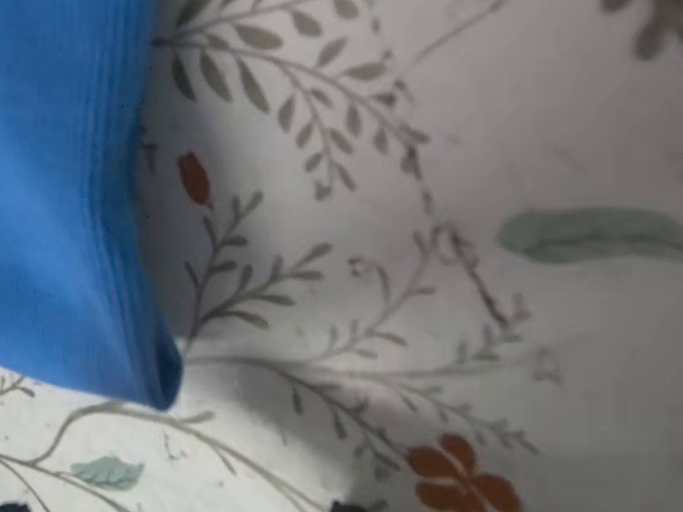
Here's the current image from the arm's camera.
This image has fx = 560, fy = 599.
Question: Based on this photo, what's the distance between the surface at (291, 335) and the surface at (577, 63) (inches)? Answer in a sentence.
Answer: The vector from the surface at (291, 335) to the surface at (577, 63) has a length of 2.2 inches.

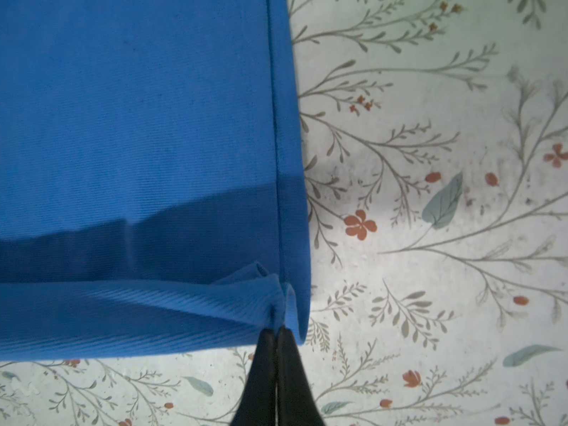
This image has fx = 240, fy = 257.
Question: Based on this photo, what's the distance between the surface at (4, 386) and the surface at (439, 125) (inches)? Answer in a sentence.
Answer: The vector from the surface at (4, 386) to the surface at (439, 125) has a length of 16.0 inches.

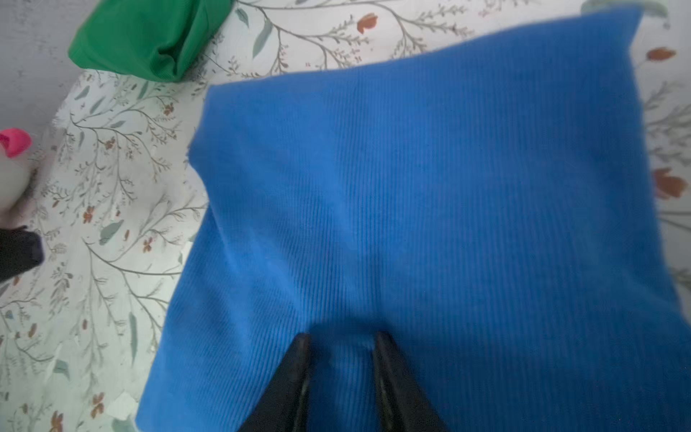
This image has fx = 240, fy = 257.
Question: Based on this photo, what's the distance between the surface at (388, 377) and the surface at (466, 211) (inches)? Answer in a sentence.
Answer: The vector from the surface at (388, 377) to the surface at (466, 211) has a length of 2.3 inches.

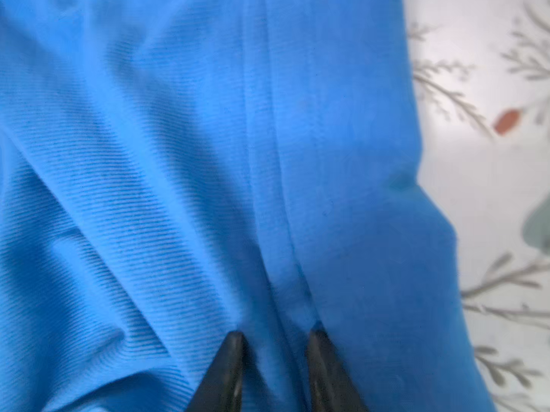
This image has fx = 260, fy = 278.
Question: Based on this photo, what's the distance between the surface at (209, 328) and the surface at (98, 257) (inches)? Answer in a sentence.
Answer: The vector from the surface at (209, 328) to the surface at (98, 257) has a length of 2.1 inches.

